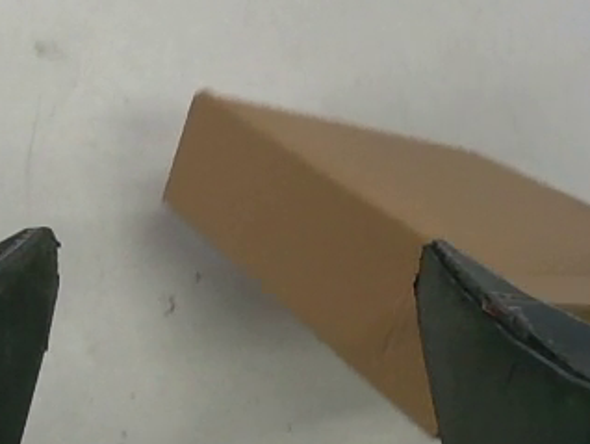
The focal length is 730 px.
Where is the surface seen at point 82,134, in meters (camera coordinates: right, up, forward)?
(-0.128, 0.052, 0.431)

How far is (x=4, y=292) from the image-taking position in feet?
0.388

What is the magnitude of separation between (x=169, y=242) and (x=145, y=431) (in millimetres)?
109

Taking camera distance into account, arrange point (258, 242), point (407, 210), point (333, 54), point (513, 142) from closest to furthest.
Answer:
1. point (407, 210)
2. point (258, 242)
3. point (333, 54)
4. point (513, 142)

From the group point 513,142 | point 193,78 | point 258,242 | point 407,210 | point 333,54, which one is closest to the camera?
point 407,210

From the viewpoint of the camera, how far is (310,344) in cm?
46.8

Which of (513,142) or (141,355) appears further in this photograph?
(513,142)

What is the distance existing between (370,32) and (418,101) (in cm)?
6.7

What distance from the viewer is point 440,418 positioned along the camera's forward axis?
127mm

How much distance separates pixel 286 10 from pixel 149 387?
0.296 metres

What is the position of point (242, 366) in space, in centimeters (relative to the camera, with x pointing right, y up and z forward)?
(-3.2, -8.5, 43.9)

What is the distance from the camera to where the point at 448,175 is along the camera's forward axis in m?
0.397

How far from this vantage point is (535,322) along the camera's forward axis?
0.325 feet

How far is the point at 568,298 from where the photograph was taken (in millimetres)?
234

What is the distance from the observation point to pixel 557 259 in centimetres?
30.9

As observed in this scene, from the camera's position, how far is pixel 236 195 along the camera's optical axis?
33.1cm

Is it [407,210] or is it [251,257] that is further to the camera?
[251,257]

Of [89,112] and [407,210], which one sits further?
[89,112]

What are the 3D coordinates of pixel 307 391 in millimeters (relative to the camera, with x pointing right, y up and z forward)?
(7, -103, 456)

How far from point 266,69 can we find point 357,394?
23.0 centimetres

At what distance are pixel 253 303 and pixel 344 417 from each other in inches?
3.55

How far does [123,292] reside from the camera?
0.415 meters

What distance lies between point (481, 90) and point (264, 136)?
0.364 meters
